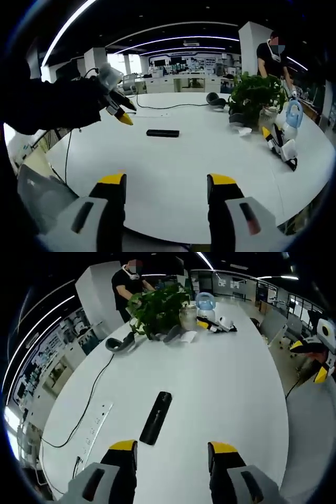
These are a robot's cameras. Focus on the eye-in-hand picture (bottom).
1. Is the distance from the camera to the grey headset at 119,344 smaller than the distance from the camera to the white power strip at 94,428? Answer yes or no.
no
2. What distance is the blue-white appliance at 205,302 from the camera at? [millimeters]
476 mm
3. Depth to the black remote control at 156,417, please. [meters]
0.273 m
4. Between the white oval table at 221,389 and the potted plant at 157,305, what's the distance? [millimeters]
445 mm
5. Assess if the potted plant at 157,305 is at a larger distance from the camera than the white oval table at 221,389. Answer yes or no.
yes
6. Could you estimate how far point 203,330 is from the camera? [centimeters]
53.0 cm
